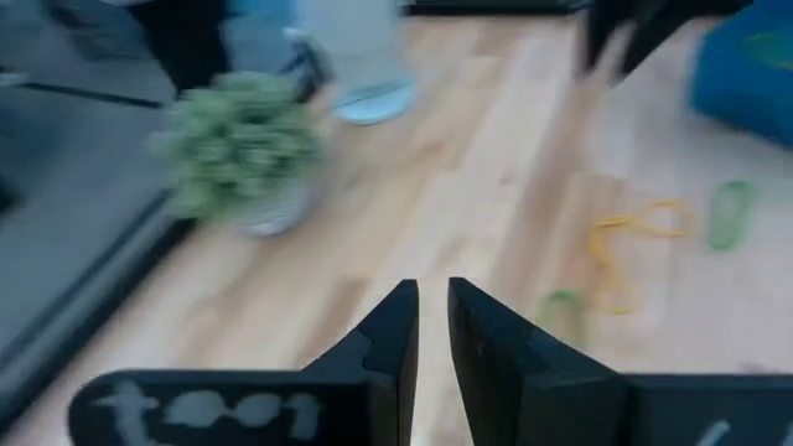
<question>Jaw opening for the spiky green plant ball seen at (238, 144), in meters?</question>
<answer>About 0.119 meters</answer>
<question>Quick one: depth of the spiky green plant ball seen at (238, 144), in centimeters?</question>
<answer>About 32.6 centimeters</answer>
